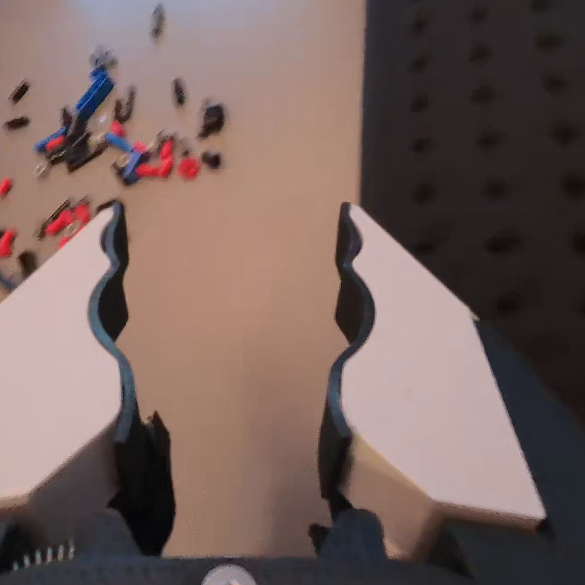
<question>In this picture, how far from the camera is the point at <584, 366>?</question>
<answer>around 15.6 cm</answer>
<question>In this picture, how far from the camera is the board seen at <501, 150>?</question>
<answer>around 18.6 cm</answer>
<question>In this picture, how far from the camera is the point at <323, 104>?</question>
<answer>around 23.7 cm</answer>
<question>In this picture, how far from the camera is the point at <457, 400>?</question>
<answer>around 8.0 cm</answer>
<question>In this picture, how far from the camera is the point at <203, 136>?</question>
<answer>around 24.7 cm</answer>
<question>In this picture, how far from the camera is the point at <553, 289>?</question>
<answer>around 16.5 cm</answer>
